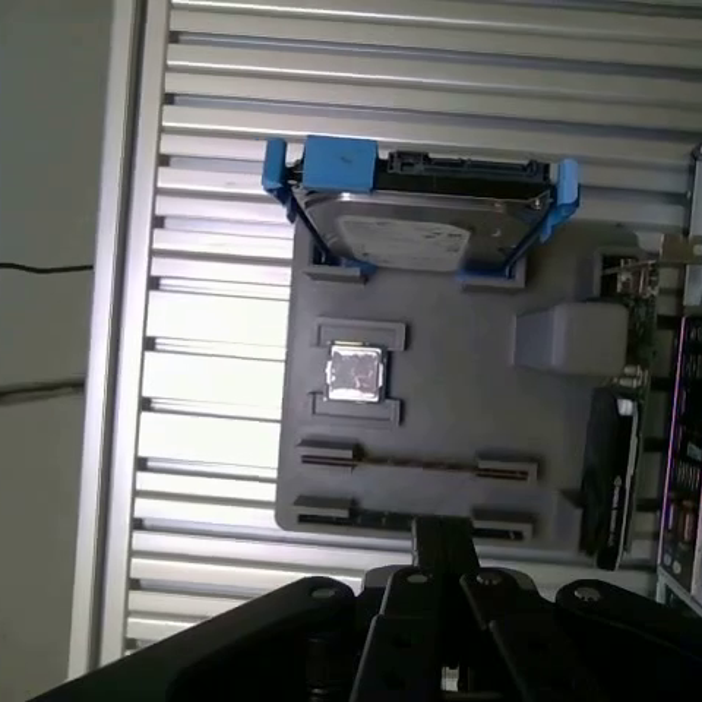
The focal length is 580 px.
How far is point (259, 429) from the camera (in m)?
0.370
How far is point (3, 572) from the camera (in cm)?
117.8
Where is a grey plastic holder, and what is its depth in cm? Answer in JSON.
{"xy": [442, 380], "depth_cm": 35.9}
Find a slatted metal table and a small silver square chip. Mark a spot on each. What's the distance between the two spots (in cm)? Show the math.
Slatted metal table: pixel (211, 338), depth ≈ 36.9 cm
Small silver square chip: pixel (356, 373), depth ≈ 34.9 cm
Offset in the image plane ≈ 9.7 cm
Depth offset = 36.9 - 34.9 = 2.0 cm
Total distance = √(offset in the image plane² + depth offset²) = √(9.7² + 2.0²) = 9.9 cm
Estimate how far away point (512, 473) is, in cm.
34.3
